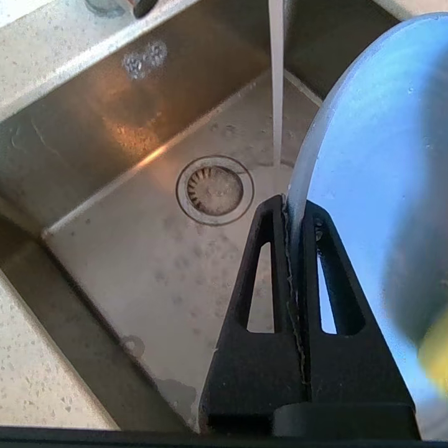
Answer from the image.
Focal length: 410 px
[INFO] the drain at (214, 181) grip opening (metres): 0.116
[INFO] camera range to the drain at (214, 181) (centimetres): 62.3
